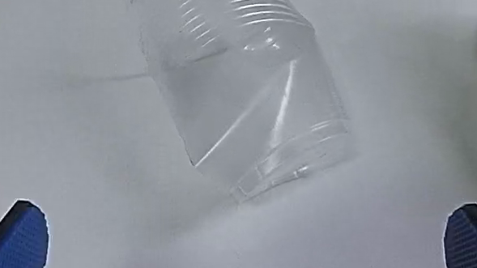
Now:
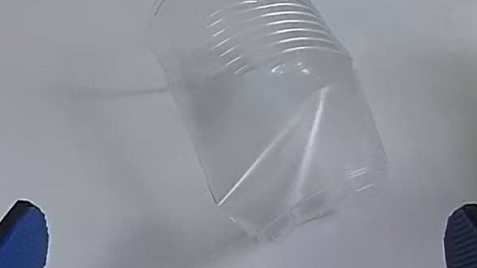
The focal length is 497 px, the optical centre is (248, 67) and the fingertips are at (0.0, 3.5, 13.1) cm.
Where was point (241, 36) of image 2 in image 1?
[211, 16]
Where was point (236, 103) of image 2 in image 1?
[213, 80]
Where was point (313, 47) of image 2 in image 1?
[275, 20]
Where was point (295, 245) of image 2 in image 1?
[273, 206]
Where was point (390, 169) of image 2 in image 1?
[359, 130]
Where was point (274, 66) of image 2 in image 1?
[246, 44]
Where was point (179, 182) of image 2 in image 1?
[162, 154]
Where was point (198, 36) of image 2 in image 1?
[171, 19]
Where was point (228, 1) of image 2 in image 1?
out of view
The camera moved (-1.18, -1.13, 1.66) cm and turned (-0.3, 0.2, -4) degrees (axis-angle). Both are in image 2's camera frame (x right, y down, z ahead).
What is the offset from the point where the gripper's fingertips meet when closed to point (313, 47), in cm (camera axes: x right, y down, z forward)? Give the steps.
In image 1: (275, 20)
Lens distortion: small
With the camera's turn undone = (275, 20) rotated by (0.3, -0.2, 4) degrees = (277, 19)
Shift in x = 277 - 313 = -36 px
Pixels from centre = 277 - 248 = 29 px
Depth = (focal length * move right - pixels from centre * move ahead) / shift = (497 * (-1.18) - 29 * 1.66) / (-36) = (-586.46 - 48.14) / (-36) = -634.6 / (-36) = 17.6 cm
Right of the camera = (x - centre x) * depth / focal length = (313 - 248) * 17.6 / 497 = 2.3 cm
Down from the camera = (y - centre y) * depth / focal length = (47 - 67) * 17.6 / 497 = -0.7 cm
Offset = (right, down, depth) - fingertips = (2.3, -0.7, 17.6) - (0.0, 3.5, 13.1) = (2.3, -4.2, 4.5) cm
Would the fingertips close on that exact spot? no
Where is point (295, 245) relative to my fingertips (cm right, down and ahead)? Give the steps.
In image 1: (273, 206)
Lens distortion: too large to triangulate
Depth by eye ≈ 16.8 cm
Right of the camera ≈ 1.7 cm
Down from the camera ≈ 6.3 cm
Offset = (right, down, depth) - fingertips = (1.7, 6.3, 16.8) - (0.0, 3.5, 13.1) = (1.7, 2.8, 3.7) cm
Would the fingertips close on that exact spot? no
